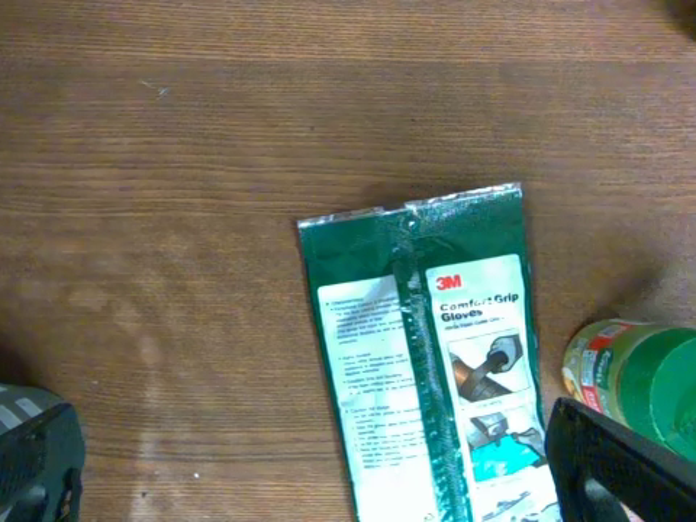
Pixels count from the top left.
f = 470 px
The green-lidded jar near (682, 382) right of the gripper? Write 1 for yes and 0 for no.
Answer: 1
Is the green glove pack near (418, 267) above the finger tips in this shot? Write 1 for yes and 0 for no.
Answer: 1
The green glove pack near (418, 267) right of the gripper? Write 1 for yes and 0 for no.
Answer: 1
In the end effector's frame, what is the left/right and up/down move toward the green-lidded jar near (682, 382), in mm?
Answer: 179 millimetres right, 81 millimetres down
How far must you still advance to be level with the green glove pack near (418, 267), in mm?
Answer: 197 millimetres
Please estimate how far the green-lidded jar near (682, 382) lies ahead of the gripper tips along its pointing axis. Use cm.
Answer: 10.8 centimetres
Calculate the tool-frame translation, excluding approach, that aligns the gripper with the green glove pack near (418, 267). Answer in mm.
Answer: 64 millimetres right, 63 millimetres down
